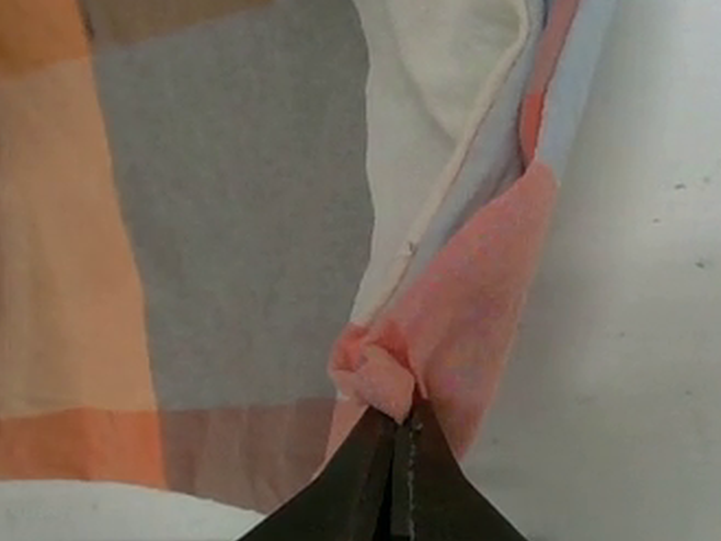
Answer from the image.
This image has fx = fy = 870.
Is the spot at (189, 535) farther from the camera than the cloth @ (426, 353)? True or false? -> True.
Find the real distance, not the image one, between the spot at (597, 290) and the cloth @ (426, 353). Answer in metres. Digits only. -> 0.056
Which is the closer of the two, the spot at (717, 16) or the spot at (152, 196)? -> spot at (717, 16)
